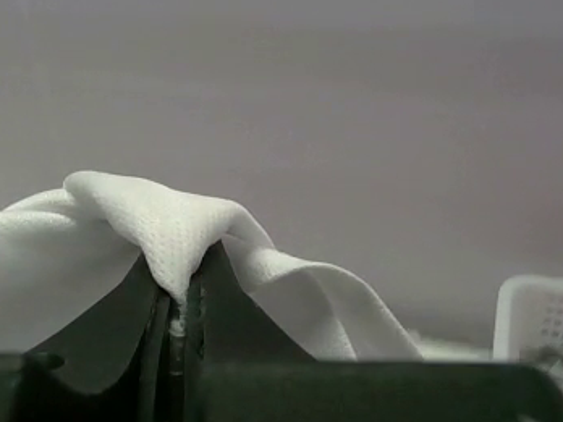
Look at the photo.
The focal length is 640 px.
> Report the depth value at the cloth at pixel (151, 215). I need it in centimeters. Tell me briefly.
The cloth at pixel (151, 215) has a depth from the camera of 12.9cm.
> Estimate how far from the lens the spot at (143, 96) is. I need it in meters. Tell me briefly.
Seen from the camera, the spot at (143, 96) lies at a depth of 0.721m.
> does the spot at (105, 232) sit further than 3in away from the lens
Yes
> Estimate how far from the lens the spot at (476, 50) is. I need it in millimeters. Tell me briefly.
Seen from the camera, the spot at (476, 50) lies at a depth of 598mm.
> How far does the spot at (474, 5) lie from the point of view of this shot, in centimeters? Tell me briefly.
The distance between the lens and the spot at (474, 5) is 57.6cm.
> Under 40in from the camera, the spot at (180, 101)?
Yes
